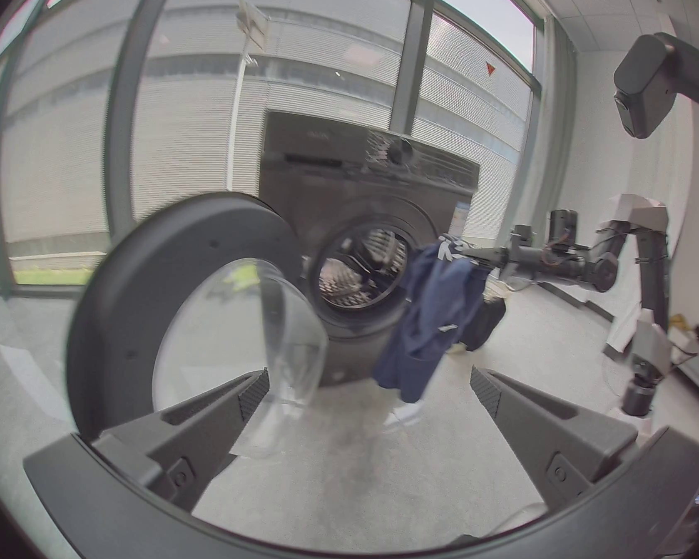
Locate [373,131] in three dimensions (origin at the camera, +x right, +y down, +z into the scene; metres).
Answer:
(0.047, -0.314, 0.396)

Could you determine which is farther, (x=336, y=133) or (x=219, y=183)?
(x=219, y=183)

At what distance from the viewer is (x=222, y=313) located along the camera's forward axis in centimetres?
23.4

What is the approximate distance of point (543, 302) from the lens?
1622mm

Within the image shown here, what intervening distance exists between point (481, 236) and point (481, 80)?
1.372m

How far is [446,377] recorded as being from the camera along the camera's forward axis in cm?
86.3

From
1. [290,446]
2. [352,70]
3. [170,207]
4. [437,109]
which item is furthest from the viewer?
[437,109]

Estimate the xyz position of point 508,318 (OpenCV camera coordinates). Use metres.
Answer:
(1.156, 0.304, 1.333)

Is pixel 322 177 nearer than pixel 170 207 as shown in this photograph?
No

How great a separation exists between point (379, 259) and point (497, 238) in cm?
174.6

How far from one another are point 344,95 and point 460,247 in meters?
1.118

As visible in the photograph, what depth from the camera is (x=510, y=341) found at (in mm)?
1096

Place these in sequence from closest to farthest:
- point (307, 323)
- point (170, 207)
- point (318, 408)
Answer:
point (170, 207)
point (307, 323)
point (318, 408)

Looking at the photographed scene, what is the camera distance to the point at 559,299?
1725mm

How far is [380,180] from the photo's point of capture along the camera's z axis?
45.0 cm

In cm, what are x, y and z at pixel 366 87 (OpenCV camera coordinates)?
(7.5, -106.3, 92.8)

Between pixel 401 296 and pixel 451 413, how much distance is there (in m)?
0.514

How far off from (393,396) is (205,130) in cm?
146.4

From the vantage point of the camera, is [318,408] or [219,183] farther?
[219,183]

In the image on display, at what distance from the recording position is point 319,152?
37.9 centimetres

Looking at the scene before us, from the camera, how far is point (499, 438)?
0.586 metres

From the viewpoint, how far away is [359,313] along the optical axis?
2.253 ft

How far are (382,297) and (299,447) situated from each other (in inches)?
21.63
